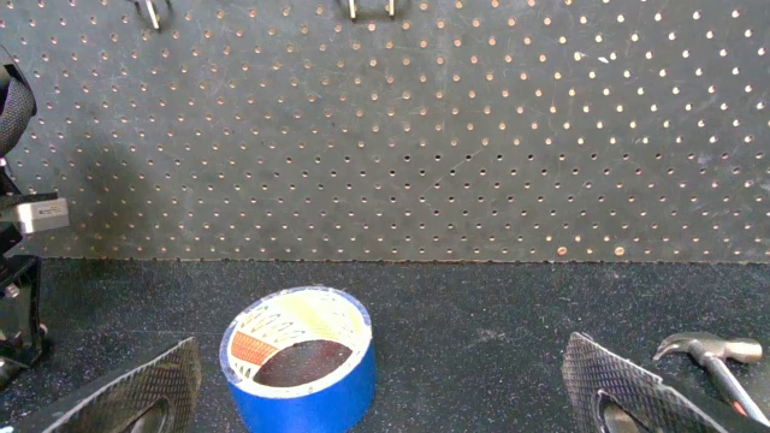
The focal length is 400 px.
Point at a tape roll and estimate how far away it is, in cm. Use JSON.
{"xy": [297, 344], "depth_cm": 29.7}
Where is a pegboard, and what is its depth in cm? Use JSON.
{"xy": [479, 130], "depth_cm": 31.6}
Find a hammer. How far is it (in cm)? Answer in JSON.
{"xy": [710, 349], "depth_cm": 25.9}
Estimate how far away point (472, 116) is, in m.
0.311
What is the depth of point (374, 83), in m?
0.308
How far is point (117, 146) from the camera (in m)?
0.352
